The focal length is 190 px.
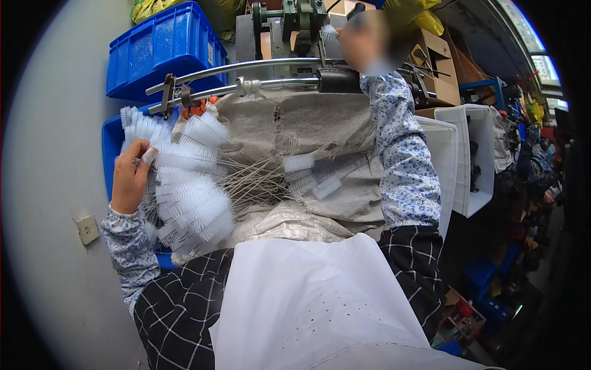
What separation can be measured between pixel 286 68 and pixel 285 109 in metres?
0.106

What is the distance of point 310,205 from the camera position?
445mm

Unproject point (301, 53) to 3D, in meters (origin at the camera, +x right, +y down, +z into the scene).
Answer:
(0.026, -0.313, 0.358)

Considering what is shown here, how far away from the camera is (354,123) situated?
431 millimetres

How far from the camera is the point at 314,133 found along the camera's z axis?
440mm

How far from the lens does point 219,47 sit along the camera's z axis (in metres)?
0.700

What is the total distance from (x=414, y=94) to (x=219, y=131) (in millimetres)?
416

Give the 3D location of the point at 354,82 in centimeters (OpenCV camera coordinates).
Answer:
(11.9, -19.4, 29.4)

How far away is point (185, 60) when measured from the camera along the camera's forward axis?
0.409m

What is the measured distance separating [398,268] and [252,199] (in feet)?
1.181

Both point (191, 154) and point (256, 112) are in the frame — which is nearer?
point (191, 154)

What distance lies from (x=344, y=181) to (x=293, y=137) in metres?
0.179

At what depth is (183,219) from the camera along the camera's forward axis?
259mm

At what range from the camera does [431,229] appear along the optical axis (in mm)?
199

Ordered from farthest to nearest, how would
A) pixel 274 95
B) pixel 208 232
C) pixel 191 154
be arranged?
1. pixel 274 95
2. pixel 191 154
3. pixel 208 232

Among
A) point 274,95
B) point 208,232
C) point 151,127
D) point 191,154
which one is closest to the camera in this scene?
point 208,232

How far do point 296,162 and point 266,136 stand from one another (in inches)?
3.57

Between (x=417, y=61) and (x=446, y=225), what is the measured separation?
74.8 cm

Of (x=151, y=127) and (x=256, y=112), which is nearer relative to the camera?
(x=256, y=112)

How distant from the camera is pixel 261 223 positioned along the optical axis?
0.384 m

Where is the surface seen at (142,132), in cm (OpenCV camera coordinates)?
(-46.6, -17.6, 44.1)

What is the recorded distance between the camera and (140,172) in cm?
20.5
